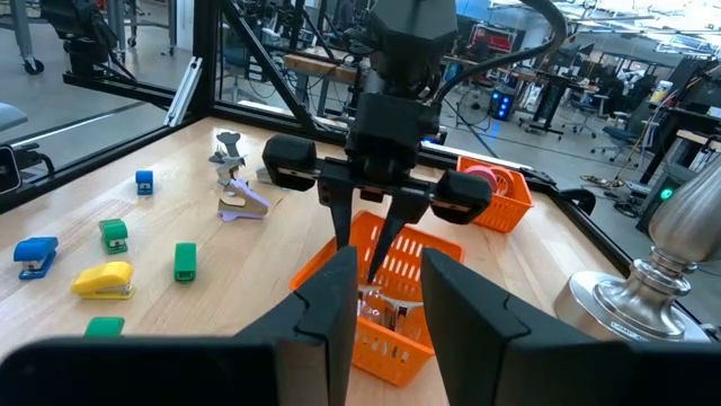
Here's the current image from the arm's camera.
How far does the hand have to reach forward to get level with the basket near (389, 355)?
0.101 meters
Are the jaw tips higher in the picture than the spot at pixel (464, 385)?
yes
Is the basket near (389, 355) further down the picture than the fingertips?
yes
